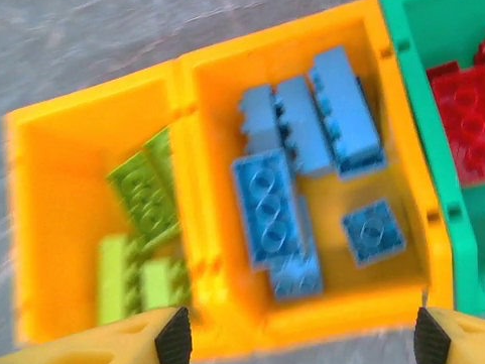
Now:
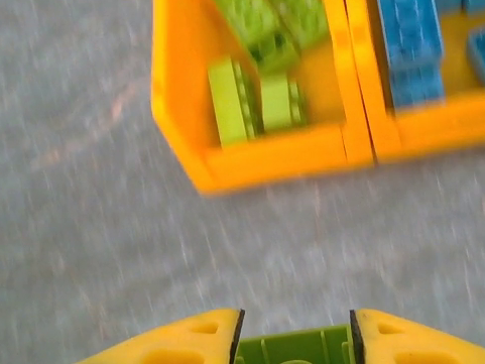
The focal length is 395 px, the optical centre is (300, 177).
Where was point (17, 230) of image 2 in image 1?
out of view
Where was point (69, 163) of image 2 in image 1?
out of view
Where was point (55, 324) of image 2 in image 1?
out of view
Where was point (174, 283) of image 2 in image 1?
out of view
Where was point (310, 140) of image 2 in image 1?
hidden
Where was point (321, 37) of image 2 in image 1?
hidden
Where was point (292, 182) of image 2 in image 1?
hidden
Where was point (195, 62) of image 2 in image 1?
[73, 248]
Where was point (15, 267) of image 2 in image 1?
out of view
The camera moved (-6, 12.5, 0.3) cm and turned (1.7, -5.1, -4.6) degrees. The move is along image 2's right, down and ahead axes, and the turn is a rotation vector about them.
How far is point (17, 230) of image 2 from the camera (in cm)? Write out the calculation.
Same point in image 1: out of view, so can't triangulate
Estimated depth ≈ 34.5 cm
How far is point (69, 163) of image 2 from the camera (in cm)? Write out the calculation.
Same point in image 1: out of view, so can't triangulate
Estimated depth ≈ 34.5 cm
